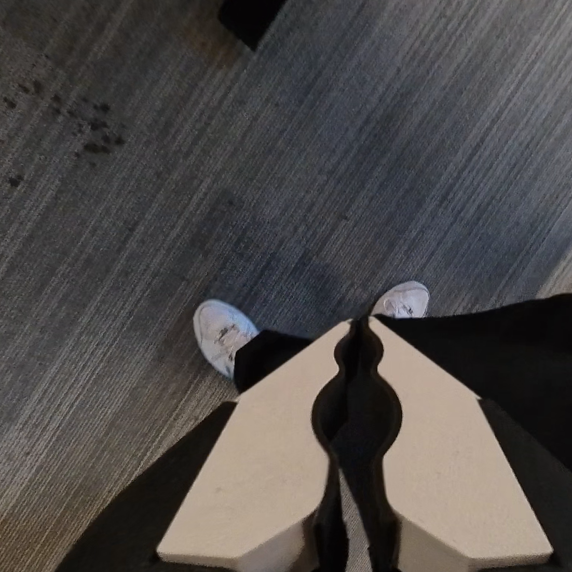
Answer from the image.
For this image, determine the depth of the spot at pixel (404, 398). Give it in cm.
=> 9.0 cm
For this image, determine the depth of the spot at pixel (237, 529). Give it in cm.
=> 6.5 cm
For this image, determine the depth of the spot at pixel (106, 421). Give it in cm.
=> 88.7 cm
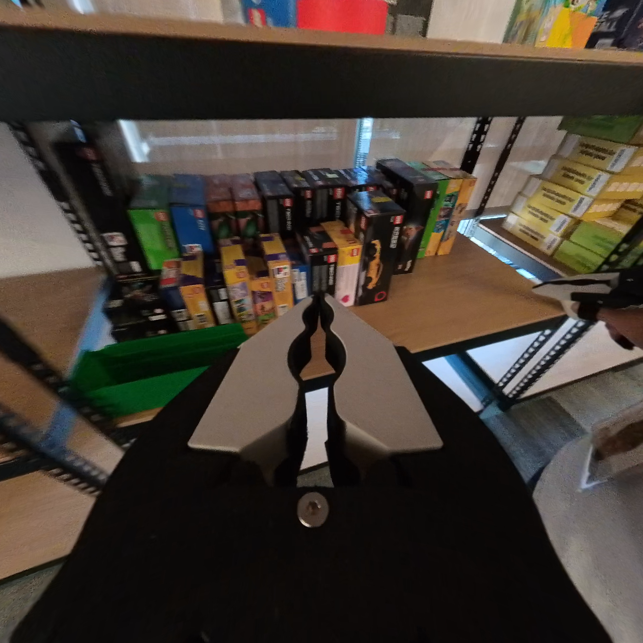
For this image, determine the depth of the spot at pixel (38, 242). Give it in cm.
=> 77.6 cm
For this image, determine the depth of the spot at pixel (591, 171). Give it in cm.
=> 86.0 cm
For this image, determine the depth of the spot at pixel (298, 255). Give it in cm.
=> 64.9 cm
